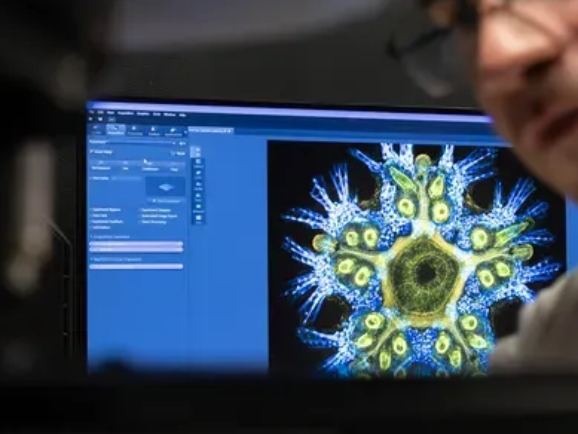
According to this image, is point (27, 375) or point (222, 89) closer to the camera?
point (27, 375)

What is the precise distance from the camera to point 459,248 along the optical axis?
1.11 meters

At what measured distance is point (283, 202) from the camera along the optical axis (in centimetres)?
117

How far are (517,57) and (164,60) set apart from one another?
0.20 metres

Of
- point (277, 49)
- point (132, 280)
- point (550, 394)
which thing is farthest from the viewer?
point (132, 280)

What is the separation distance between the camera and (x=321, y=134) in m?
1.17

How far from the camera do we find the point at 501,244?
1128 millimetres

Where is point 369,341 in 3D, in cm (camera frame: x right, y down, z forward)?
(7, 10, 110)

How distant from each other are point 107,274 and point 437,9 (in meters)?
0.51

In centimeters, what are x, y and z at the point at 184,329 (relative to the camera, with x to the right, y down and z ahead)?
(-9, 9, 115)

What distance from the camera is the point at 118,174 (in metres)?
1.12

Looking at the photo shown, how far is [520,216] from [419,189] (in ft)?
0.29

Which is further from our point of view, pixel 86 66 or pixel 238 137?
pixel 238 137

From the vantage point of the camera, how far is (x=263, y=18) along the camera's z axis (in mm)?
463

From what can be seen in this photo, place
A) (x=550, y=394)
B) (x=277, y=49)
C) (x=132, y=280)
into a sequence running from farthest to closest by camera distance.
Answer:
(x=132, y=280), (x=277, y=49), (x=550, y=394)

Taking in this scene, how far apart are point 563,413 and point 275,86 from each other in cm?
80

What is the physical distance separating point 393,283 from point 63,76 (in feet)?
2.40

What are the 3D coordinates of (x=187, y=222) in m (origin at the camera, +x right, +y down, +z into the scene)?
(-0.08, 0.00, 1.15)

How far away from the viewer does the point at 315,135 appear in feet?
3.84

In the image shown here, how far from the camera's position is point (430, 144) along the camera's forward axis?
1.16 m

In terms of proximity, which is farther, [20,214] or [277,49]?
[277,49]

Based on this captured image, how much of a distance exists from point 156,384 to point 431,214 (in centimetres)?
83

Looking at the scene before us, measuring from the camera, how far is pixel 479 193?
45.1 inches
